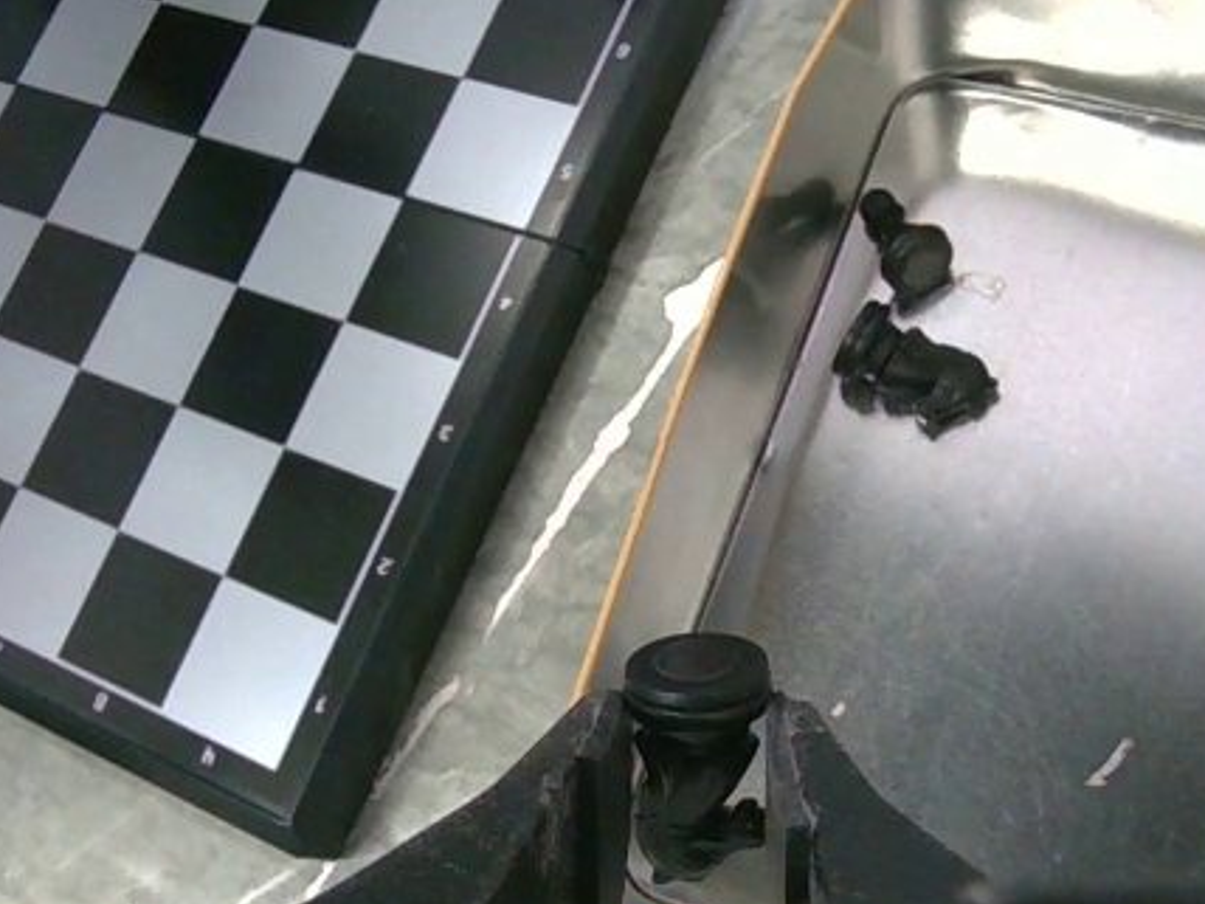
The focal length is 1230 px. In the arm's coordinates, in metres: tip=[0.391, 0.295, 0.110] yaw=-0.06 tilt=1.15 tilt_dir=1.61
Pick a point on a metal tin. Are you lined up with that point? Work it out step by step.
Metal tin: at (1060, 592)
Going straight down, the gripper lands at: (698, 727)
Gap right in the image ≈ 0.047 m
Gap up in the image ≈ 0.040 m
Image right, in the arm's axes = (cos(yaw), sin(yaw)) = (cos(-0.06), sin(-0.06)) = (0.998, -0.060)
Image up, in the arm's axes = (-sin(yaw), cos(yaw)) = (0.060, 0.998)
Move = gap right × image right + gap up × image up = 0.047 × (0.998, -0.060) + 0.040 × (0.060, 0.998) = (0.049, 0.037) m
New position = tip + move = (0.391, 0.295) + (0.049, 0.037) = (0.440, 0.332) m
Length of the move = √(0.049² + 0.037²) = 0.061 m
Lined up (within 0.02 m)? 0.061 ≥ 0.02, so no
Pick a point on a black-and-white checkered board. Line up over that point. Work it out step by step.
Black-and-white checkered board: at (147, 159)
Going straight down, the gripper lands at: (698, 727)
Gap right in the image ≈ -0.166 m
Gap up in the image ≈ 0.159 m
Image right, in the arm's axes = (cos(yaw), sin(yaw)) = (cos(-0.06), sin(-0.06)) = (0.998, -0.060)
Image up, in the arm's axes = (-sin(yaw), cos(yaw)) = (0.060, 0.998)
Move = gap right × image right + gap up × image up = -0.166 × (0.998, -0.060) + 0.159 × (0.060, 0.998) = (-0.156, 0.169) m
New position = tip + move = (0.391, 0.295) + (-0.156, 0.169) = (0.235, 0.464) m
Length of the move = √((-0.156)² + 0.169²) = 0.230 m
Lined up already (within 0.02 m)? 0.230 ≥ 0.02, so no
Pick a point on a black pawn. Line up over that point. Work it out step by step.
Black pawn: at (919, 254)
Going straight down, the gripper lands at: (698, 727)
Gap right in the image ≈ 0.022 m
Gap up in the image ≈ 0.110 m
Image right, in the arm's axes = (cos(yaw), sin(yaw)) = (cos(-0.06), sin(-0.06)) = (0.998, -0.060)
Image up, in the arm's axes = (-sin(yaw), cos(yaw)) = (0.060, 0.998)
Move = gap right × image right + gap up × image up = 0.022 × (0.998, -0.060) + 0.110 × (0.060, 0.998) = (0.029, 0.108) m
New position = tip + move = (0.391, 0.295) + (0.029, 0.108) = (0.420, 0.403) m
Length of the move = √(0.029² + 0.108²) = 0.112 m
Lined up already (within 0.02 m)? 0.112 ≥ 0.02, so no
